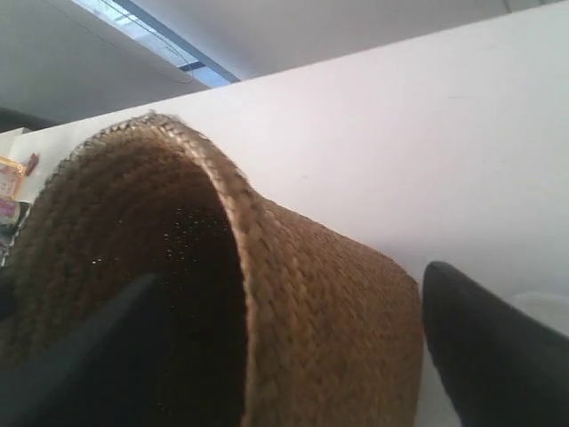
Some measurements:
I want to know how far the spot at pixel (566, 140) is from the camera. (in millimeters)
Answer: 337mm from the camera.
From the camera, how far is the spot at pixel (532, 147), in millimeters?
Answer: Estimated at 350mm.
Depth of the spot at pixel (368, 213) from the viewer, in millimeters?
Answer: About 412mm from the camera.
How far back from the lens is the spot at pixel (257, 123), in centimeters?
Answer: Roughly 53.8cm.
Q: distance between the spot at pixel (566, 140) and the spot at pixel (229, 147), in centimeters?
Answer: 35.7cm
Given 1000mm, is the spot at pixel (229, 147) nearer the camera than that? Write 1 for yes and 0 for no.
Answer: 1
